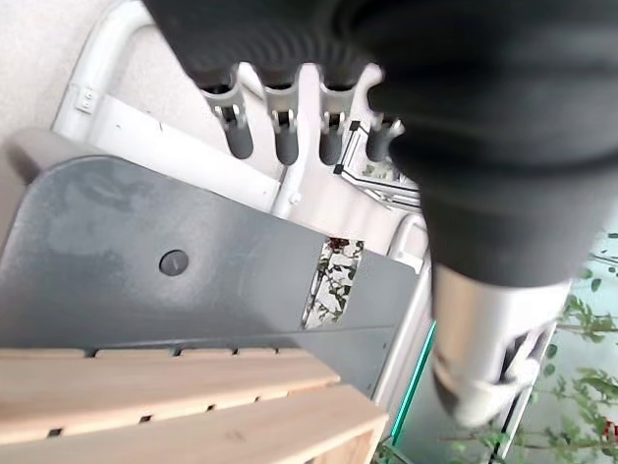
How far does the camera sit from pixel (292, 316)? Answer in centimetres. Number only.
39.1
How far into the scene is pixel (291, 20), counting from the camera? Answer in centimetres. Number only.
6.5
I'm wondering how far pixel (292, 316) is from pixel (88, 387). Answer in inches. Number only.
9.1
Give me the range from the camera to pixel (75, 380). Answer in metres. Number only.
0.193
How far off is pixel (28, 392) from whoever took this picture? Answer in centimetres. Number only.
16.9
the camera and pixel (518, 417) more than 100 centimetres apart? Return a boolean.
false
